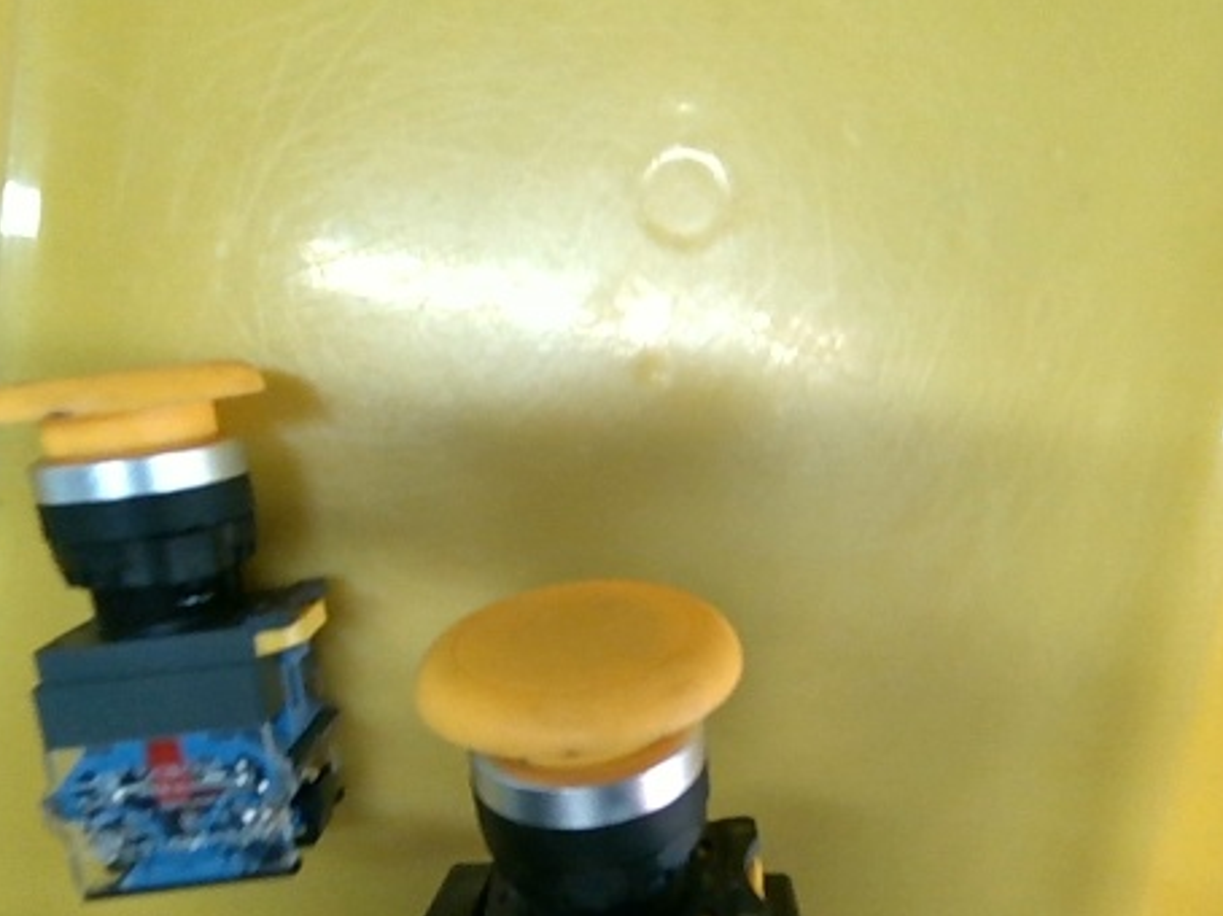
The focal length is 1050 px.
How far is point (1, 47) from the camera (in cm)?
16.1
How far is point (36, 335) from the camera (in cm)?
17.1
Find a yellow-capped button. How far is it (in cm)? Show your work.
Pixel: (572, 677)
Opposite edges: (420, 690), (739, 663)
Size in pixels = sqrt((739 - 420)^2 + (690 - 663)^2) = 320 px
Actual size: about 3.9 cm
Depth = focal length * actual size / size in pixels = 1050 * 3.9 / 320 = 12.8 cm
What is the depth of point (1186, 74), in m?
0.17
